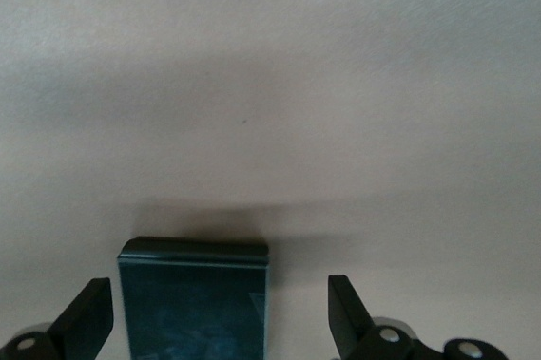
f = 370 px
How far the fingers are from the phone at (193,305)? 21 millimetres
